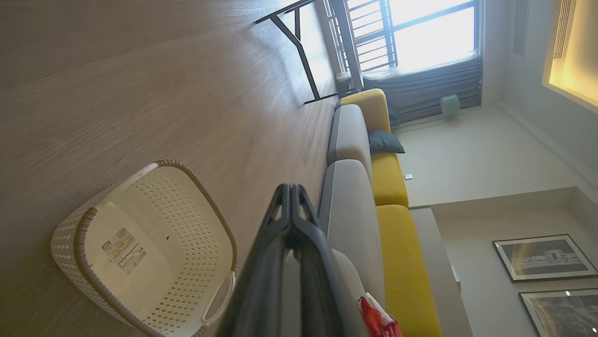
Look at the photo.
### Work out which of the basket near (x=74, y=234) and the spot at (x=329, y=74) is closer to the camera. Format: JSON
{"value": "basket near (x=74, y=234)"}

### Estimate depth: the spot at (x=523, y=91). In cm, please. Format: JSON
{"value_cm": 267.5}

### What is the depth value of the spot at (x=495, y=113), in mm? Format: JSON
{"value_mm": 3126}

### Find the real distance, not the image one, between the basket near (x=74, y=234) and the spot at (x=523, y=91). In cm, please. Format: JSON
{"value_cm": 404.5}

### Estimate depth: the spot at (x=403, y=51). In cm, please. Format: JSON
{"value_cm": 342.7}

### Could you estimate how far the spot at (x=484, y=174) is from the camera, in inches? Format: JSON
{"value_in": 93.9}

